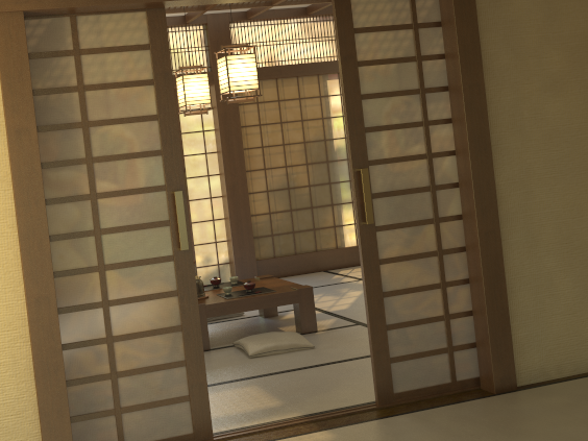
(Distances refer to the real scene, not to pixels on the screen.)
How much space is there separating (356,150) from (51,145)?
1.63 metres

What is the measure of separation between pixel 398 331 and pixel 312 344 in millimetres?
1591

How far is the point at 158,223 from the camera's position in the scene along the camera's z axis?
15.3 ft

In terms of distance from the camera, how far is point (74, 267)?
4514mm

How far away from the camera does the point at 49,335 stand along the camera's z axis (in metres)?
4.30

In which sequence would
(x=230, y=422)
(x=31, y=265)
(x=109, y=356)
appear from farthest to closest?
1. (x=230, y=422)
2. (x=109, y=356)
3. (x=31, y=265)

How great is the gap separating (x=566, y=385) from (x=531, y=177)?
1.14 m

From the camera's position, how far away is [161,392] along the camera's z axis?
470 cm

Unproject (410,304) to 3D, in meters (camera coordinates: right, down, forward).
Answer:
(0.63, 0.46, 5.20)

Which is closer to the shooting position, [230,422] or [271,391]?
[230,422]

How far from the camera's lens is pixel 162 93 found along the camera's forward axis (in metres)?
4.63

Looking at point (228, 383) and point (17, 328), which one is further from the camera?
point (228, 383)

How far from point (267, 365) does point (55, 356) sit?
2206mm

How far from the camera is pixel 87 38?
14.7 feet

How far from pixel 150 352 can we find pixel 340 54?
1.87m

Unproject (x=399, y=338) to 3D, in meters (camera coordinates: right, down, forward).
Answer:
(0.57, 0.64, 5.18)

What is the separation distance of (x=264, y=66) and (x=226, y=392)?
17.8ft

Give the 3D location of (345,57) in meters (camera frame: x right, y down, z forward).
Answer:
(0.28, -0.88, 4.99)

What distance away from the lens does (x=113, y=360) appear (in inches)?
181

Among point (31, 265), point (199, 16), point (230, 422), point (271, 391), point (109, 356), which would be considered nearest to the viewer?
point (31, 265)

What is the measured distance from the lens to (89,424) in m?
4.57

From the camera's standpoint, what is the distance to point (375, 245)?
201 inches

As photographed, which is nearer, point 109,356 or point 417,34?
point 109,356
